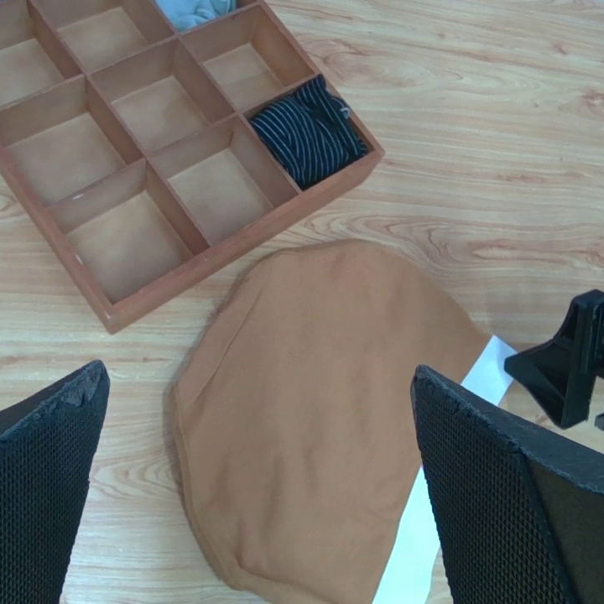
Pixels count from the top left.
the divided wooden tray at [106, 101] forward separation from the gripper tips along the gripper's axis = 300 millimetres
the divided wooden tray left/right of gripper = Left
